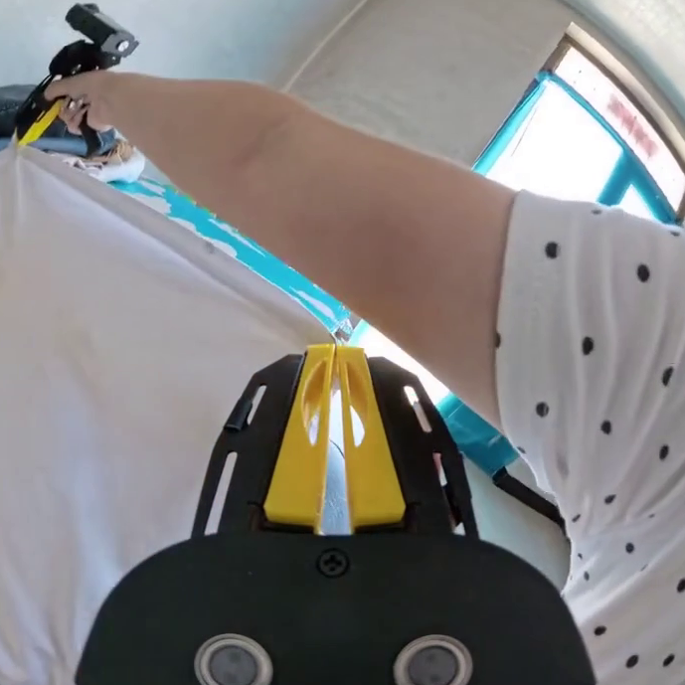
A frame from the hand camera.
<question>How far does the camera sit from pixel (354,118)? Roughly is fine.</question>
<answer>113 centimetres.</answer>
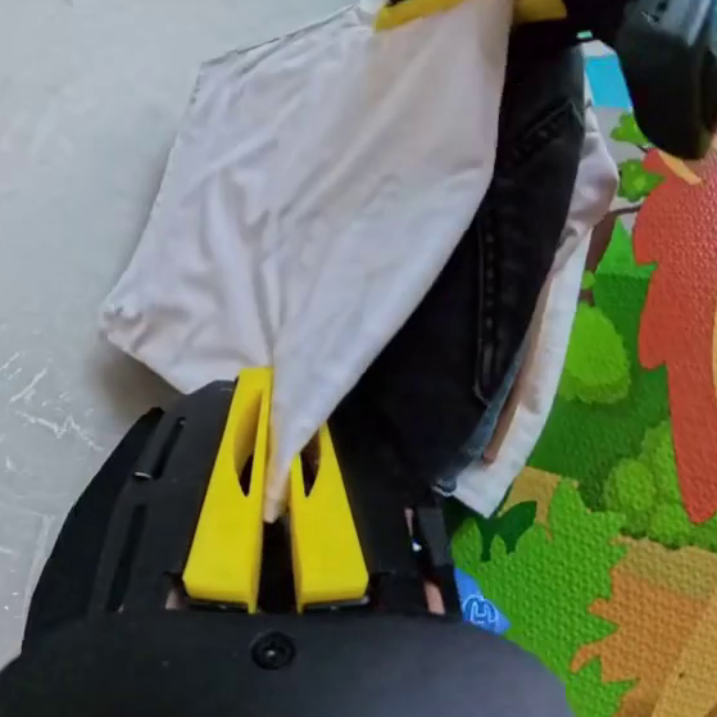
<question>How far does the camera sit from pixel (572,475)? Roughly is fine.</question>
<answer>29 centimetres.</answer>
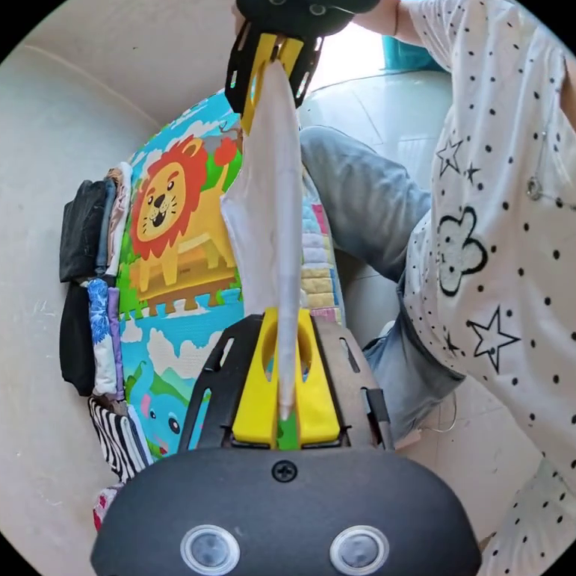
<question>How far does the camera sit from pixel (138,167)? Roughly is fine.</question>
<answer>63 centimetres.</answer>
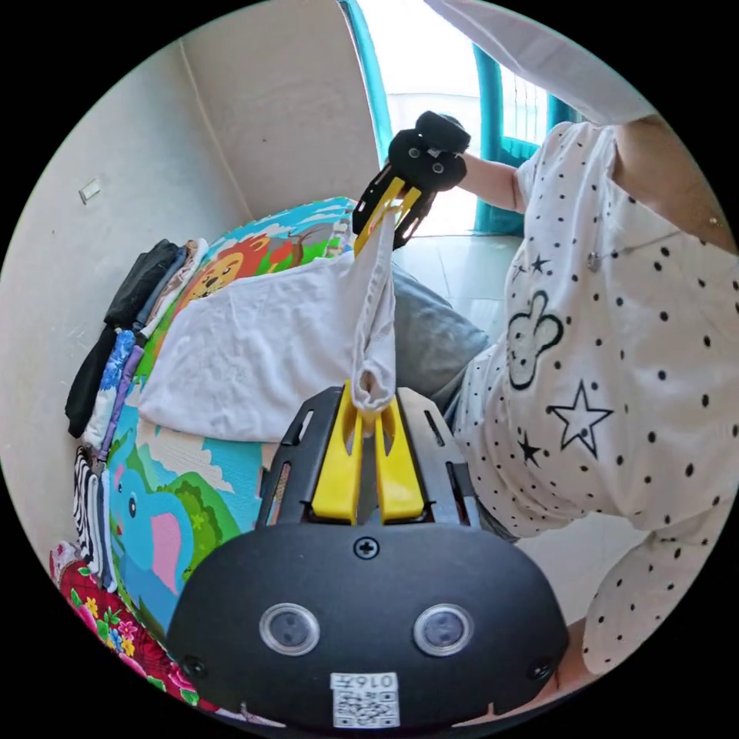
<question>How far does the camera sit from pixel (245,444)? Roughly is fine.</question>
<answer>26 centimetres.</answer>
